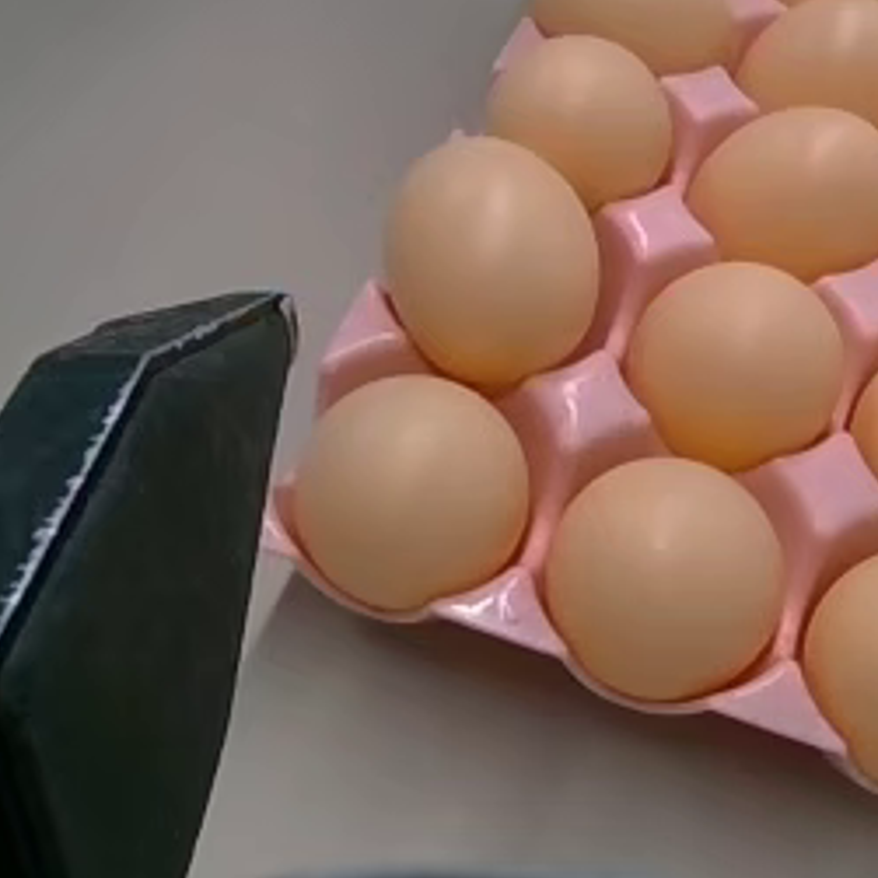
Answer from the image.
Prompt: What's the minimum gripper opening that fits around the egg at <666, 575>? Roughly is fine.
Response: 4 centimetres

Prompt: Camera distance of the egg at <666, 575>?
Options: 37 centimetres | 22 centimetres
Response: 22 centimetres

